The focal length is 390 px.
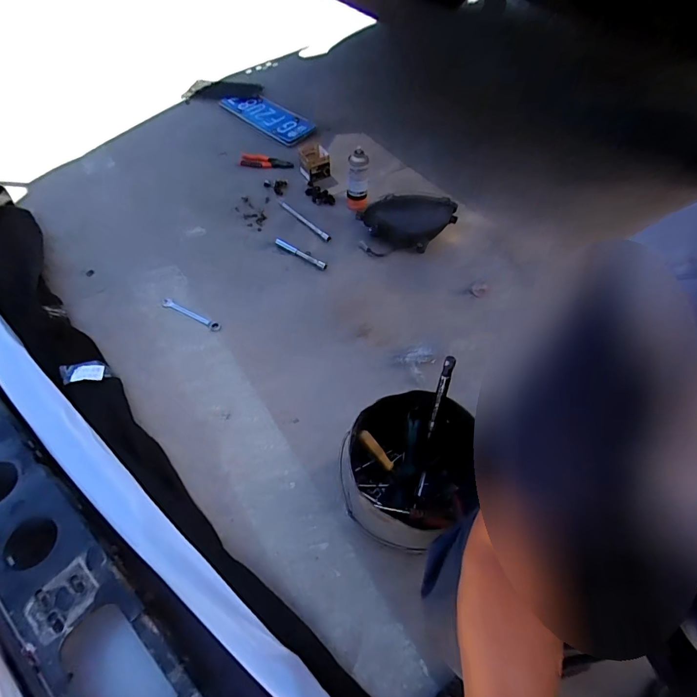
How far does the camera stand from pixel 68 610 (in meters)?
0.590

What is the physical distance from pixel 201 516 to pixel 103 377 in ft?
1.253

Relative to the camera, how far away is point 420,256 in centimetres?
112.0

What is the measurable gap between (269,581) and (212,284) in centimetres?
73.5

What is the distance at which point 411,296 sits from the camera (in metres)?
1.055

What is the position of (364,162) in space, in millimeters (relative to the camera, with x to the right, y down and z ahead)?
(47, -538, 1130)

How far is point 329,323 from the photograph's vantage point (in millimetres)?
993

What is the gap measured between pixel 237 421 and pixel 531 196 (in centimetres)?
116.2

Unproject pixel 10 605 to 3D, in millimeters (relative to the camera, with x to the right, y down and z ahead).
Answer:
(-515, 393, 597)

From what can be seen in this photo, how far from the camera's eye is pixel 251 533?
732 mm

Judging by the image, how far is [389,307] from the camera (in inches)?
40.68

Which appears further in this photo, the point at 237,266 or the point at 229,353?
the point at 237,266

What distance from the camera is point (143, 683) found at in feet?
1.994

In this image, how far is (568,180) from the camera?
50.50 inches

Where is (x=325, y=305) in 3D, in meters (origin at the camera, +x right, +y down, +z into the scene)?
(-0.059, -0.113, 1.025)

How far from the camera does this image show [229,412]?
861 mm

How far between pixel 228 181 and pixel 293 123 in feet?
1.274

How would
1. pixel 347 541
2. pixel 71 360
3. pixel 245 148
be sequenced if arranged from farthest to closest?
pixel 245 148 > pixel 71 360 > pixel 347 541

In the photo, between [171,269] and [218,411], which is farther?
[171,269]

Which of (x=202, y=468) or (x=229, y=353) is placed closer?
(x=202, y=468)

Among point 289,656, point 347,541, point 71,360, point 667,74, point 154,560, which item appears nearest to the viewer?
point 289,656

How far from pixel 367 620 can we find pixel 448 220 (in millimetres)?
969

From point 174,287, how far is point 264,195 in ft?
1.428
